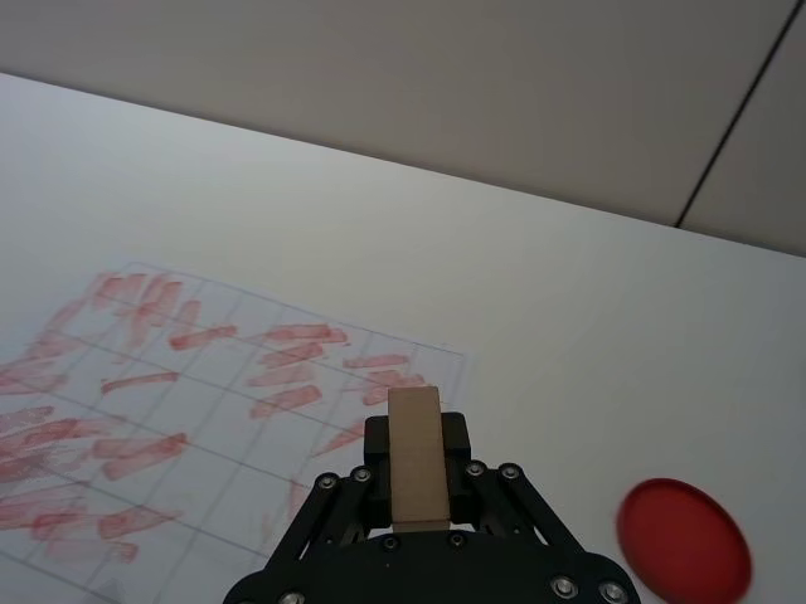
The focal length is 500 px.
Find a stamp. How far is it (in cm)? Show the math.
Pixel: (417, 459)
Opposite edges: (389, 460), (443, 458)
Size in pixels = sqrt((443 - 389)**2 + (460 - 458)**2) = 54 px
Physical size ~ 1.7 cm
Distance from the camera = focal length * physical size / size in pixels = 500 * 1.7 / 54 = 15.7 cm
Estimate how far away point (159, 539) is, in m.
0.255
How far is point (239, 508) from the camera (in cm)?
26.3
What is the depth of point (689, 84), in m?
0.370
